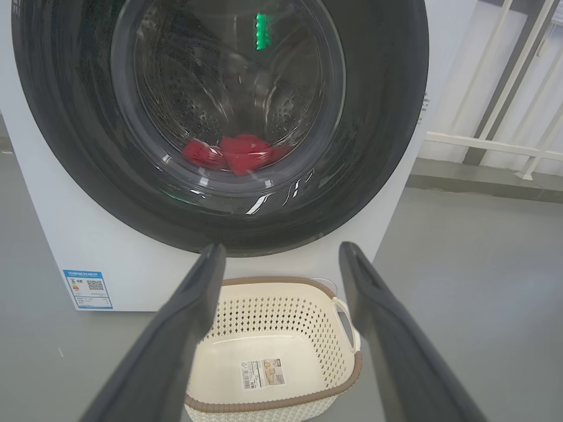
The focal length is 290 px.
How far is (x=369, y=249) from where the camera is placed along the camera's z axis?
56.2 cm

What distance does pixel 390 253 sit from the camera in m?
0.894

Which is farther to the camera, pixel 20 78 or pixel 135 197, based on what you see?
pixel 135 197

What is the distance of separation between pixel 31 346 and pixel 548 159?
1.908m

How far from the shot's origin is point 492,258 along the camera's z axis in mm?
933

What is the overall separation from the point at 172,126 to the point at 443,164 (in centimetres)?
124.3

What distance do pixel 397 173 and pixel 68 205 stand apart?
1.720 ft

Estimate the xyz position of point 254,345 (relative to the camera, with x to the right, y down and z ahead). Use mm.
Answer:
(-57, 276, 596)

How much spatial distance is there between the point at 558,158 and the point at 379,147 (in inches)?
54.30

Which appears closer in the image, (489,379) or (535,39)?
(489,379)

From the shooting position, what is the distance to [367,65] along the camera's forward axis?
353 mm

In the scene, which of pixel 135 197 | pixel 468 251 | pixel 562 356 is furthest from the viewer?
pixel 468 251

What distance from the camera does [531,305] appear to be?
79.0cm

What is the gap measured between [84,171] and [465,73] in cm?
128.9

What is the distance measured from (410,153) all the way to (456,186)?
963mm

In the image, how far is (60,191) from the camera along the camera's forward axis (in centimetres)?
41.8

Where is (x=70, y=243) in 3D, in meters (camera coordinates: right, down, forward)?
(-0.357, 0.055, 0.477)

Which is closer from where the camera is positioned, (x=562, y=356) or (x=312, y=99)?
(x=312, y=99)

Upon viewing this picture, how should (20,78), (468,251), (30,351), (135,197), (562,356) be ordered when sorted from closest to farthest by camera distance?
1. (20,78)
2. (135,197)
3. (30,351)
4. (562,356)
5. (468,251)

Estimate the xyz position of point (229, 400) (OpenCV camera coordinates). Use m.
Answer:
(-0.093, 0.333, 0.507)

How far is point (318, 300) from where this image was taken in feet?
1.873

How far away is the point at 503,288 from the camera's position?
2.725ft

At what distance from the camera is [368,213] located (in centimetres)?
51.4
